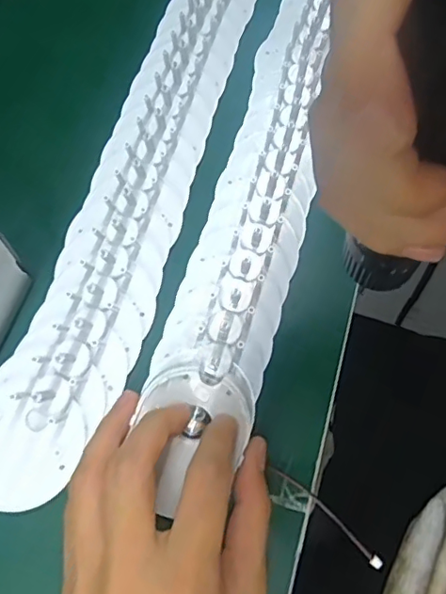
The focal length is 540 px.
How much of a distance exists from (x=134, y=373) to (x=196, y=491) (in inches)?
3.87

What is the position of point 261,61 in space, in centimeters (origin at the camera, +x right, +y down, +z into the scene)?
(2.9, -18.1, 39.0)

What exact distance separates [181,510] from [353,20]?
19.9 cm

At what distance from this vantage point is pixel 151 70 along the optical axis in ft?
1.20

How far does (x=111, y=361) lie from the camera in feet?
1.06

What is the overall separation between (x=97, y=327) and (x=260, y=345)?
0.309ft

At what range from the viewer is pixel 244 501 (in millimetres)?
281

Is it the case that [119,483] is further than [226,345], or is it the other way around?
[226,345]

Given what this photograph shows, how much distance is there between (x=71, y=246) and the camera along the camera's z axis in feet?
1.13

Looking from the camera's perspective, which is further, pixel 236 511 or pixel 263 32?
pixel 263 32

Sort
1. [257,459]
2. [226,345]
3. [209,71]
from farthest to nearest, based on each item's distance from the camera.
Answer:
[209,71] > [226,345] > [257,459]

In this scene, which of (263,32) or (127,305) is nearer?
(127,305)

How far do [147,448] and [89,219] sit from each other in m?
0.15

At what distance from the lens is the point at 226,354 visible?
1.059 ft

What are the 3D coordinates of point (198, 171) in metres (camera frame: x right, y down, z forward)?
(-0.017, -0.086, 0.360)

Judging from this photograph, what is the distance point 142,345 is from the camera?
1.079ft

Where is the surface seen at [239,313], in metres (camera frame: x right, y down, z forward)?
(0.010, 0.008, 0.329)

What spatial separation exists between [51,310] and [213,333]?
0.10 metres

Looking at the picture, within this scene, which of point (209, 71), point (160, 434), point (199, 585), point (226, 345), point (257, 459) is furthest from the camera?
point (209, 71)

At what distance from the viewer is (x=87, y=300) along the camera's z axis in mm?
325

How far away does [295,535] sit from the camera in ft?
1.03

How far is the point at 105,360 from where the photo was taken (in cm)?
32.3

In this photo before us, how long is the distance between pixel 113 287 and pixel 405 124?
0.799ft
